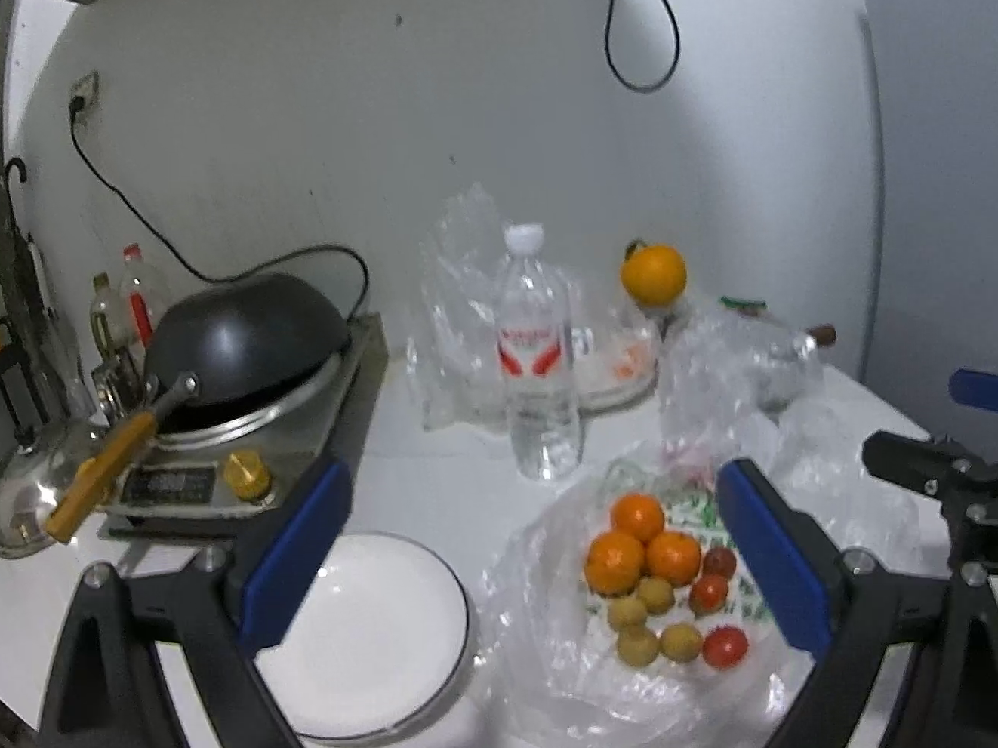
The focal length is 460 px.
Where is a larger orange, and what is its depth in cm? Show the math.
Position in the image: (653, 274)
Endpoints: (619, 275), (687, 277)
Size in the image = √((687 − 619)² + (277 − 275)²) = 68 px
Physical size ≈ 9.8 cm
Depth = focal length × physical size / size in the image = 460 × 9.8 / 68 = 66.3 cm
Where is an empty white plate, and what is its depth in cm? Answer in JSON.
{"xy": [372, 633], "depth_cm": 25.6}
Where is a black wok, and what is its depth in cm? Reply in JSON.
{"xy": [247, 338], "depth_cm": 44.2}
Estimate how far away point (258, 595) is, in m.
0.06
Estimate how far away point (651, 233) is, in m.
0.72
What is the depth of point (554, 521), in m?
0.31
